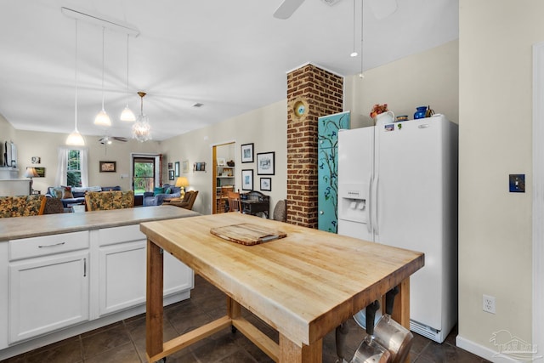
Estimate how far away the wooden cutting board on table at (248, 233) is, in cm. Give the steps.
Edges: (212, 228), (279, 239)
Physical span ≈ 34.2 cm
Span in the image = sqrt((279 - 212)^2 + (239 - 228)^2) = 68 px
Focal length ≈ 260 px
Depth = focal length * physical span / span in the image = 260 * 34.2 / 68 = 130.8 cm
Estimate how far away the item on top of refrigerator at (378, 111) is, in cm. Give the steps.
Edges: (369, 114), (387, 105)
Physical span ≈ 19.5 cm
Span in the image = sqrt((387 - 369)^2 + (114 - 105)^2) = 20 px
Depth = focal length * physical span / span in the image = 260 * 19.5 / 20 = 253.5 cm
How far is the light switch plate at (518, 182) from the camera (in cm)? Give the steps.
Edges: (517, 174), (517, 192)
Physical span ≈ 11.8 cm
Span in the image = 192 - 174 = 18 px
Depth = focal length * physical span / span in the image = 260 * 11.8 / 18 = 170.4 cm
